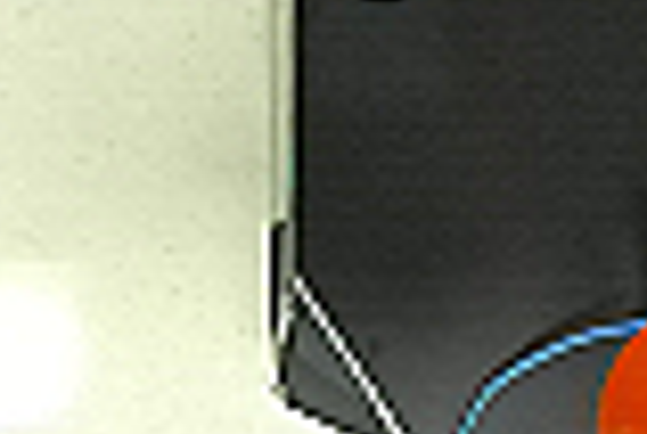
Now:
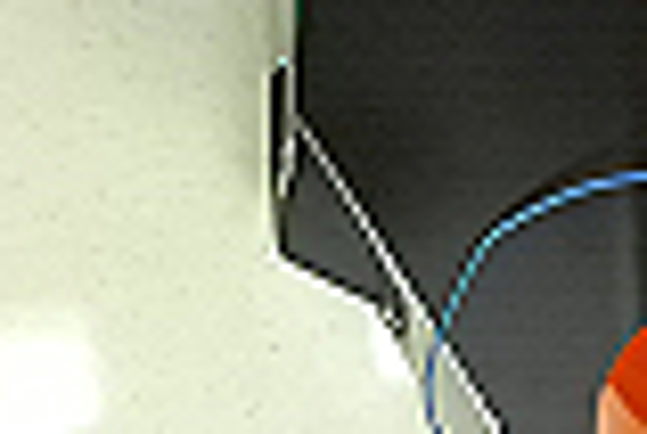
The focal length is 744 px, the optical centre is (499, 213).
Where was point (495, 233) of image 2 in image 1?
[498, 381]
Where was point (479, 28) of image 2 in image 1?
[477, 178]
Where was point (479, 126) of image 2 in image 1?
[477, 274]
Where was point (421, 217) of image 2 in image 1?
[419, 366]
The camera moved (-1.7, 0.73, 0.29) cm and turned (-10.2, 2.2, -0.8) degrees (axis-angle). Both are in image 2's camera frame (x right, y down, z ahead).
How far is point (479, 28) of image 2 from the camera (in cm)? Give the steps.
Same point in image 1: (477, 178)
Lens distortion: small
Without the rotation = (477, 178) rotated by (10.2, -2.2, 0.8) degrees = (449, 42)
Parallax in x = 449 - 479 = -30 px
Pixels from centre = 449 - 499 = -50 px
Depth = (focal length × move right - pixels from centre × move ahead) / parallax = (744 × (-1.7) - (-50) × 0.29) / (-30) = (-1264.8 - (-14.5)) / (-30) = -1250.3 / (-30) = 41.7 cm
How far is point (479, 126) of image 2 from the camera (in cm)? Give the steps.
Same point in image 1: (477, 274)
Lens distortion: small
Without the rotation = (477, 274) rotated by (10.2, -2.2, 0.8) degrees = (448, 141)
Parallax in x = 448 - 479 = -31 px
Pixels from centre = 448 - 499 = -51 px
Depth = (focal length × move right - pixels from centre × move ahead) / parallax = (744 × (-1.7) - (-51) × 0.29) / (-31) = (-1264.8 - (-14.79)) / (-31) = -1250.01 / (-31) = 40.3 cm
